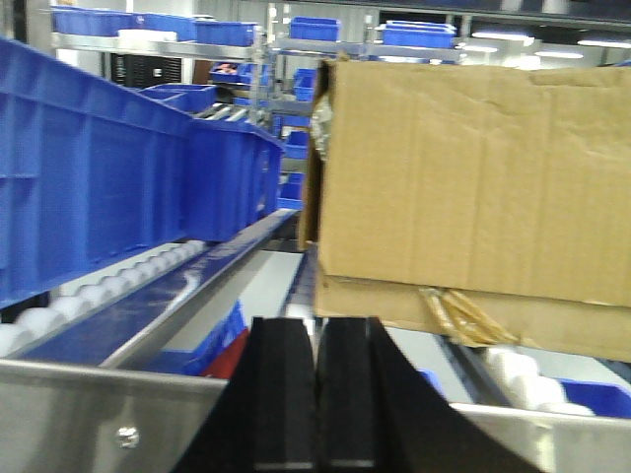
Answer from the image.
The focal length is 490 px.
the spot at (203,445) z distance from camera: 72 mm
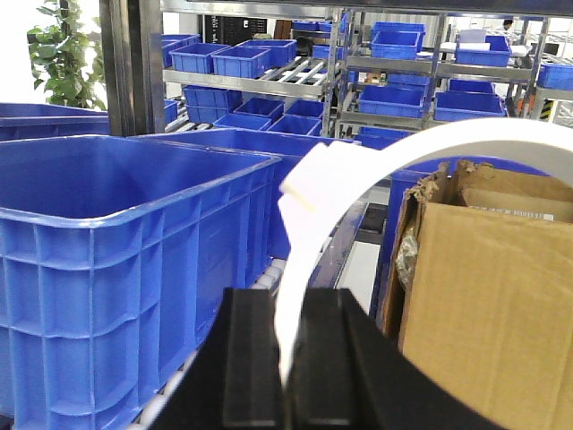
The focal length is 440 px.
the spot at (140,127) z distance from camera: 1001 mm
